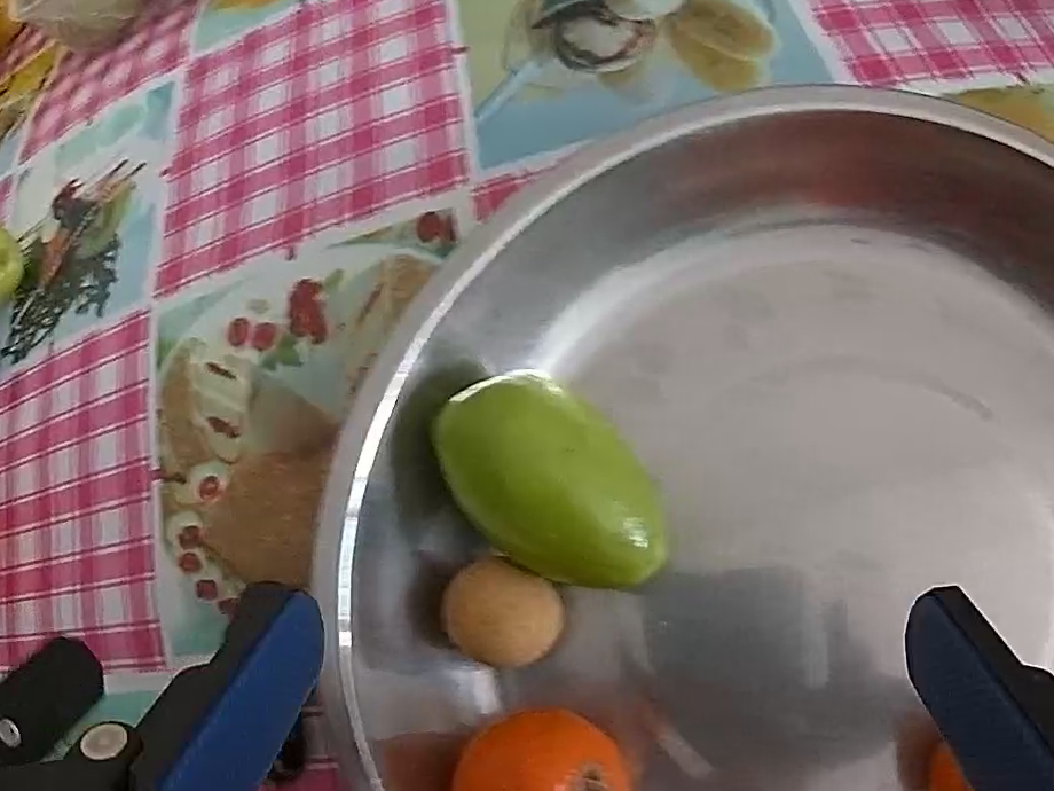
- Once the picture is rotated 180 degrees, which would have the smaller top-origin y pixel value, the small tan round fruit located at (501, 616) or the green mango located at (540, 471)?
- The small tan round fruit
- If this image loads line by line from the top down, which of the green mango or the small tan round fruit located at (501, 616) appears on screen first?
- The green mango
